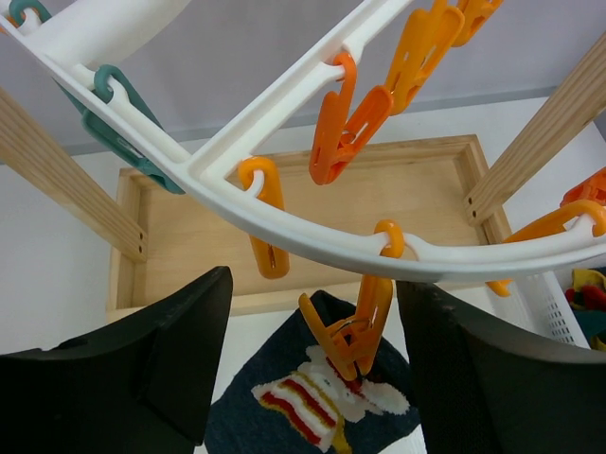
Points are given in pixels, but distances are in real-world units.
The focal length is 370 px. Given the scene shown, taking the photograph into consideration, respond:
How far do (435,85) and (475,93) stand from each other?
9.6 centimetres

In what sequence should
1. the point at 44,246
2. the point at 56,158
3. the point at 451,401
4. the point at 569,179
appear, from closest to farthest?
1. the point at 451,401
2. the point at 56,158
3. the point at 44,246
4. the point at 569,179

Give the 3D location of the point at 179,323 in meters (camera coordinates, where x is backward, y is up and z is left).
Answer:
(-0.094, -0.025, 0.033)

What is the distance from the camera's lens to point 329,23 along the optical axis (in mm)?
520

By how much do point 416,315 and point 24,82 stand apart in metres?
0.66

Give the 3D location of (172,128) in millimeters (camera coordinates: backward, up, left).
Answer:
(-668, 180, 245)

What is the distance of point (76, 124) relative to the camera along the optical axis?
0.62 meters

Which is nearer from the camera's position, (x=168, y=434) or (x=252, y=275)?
(x=168, y=434)

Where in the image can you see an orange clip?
(356, 326)

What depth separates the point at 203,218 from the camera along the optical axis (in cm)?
58.5

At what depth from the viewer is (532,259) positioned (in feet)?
0.37

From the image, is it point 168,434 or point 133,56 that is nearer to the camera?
point 168,434

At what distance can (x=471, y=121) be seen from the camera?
0.67 metres

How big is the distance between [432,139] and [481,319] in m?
0.55

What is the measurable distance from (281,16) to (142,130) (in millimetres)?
461

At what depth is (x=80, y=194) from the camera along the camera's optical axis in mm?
391

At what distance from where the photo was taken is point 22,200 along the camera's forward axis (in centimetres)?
60.5

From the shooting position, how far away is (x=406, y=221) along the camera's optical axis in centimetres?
58.3

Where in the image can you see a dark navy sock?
(275,416)
